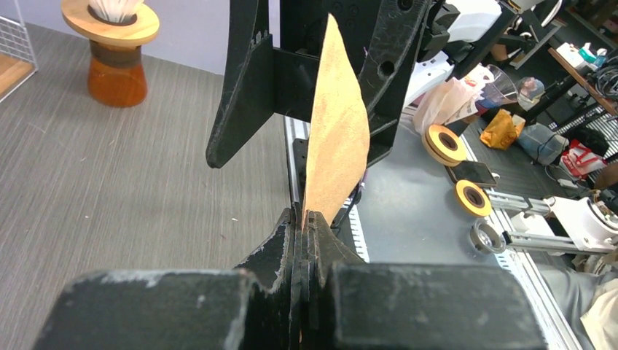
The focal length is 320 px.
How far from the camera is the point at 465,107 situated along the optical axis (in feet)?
2.58

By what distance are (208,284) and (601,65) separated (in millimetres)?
3244

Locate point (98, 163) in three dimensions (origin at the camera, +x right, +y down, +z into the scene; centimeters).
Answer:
(-30.9, -1.8, 45.7)

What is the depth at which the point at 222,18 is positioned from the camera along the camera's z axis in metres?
0.64

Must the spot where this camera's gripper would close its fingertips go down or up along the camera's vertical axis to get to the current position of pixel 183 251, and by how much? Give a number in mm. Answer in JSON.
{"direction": "down", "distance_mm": 86}

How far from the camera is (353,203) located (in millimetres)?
613

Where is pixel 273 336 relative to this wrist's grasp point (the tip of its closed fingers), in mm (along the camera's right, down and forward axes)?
(-3, 9, -96)

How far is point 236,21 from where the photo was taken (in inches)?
7.09

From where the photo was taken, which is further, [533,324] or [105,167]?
[105,167]

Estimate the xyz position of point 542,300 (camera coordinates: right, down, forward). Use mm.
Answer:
(504, 268, 672)

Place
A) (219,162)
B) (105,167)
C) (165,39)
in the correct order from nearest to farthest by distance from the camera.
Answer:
(219,162), (105,167), (165,39)

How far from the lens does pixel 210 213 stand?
0.48m

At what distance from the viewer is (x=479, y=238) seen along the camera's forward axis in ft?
2.20

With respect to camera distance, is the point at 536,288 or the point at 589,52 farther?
the point at 589,52

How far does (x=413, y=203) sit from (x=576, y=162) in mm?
3740

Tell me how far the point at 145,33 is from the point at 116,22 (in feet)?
0.12

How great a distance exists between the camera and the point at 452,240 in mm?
668

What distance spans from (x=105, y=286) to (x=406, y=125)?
35.65 inches

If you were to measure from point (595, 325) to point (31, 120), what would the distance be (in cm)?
115.9

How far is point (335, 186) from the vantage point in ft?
0.49

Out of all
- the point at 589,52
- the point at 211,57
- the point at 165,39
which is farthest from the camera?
the point at 589,52

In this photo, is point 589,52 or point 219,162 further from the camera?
point 589,52

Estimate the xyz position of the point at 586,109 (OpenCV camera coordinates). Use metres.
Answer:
(2.906, -0.692, 3.264)

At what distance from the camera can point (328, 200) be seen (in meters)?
0.15

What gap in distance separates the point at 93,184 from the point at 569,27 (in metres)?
4.50

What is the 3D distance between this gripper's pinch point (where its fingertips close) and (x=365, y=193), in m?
0.51

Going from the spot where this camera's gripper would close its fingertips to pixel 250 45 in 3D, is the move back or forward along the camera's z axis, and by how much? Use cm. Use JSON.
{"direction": "forward", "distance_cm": 3.1}
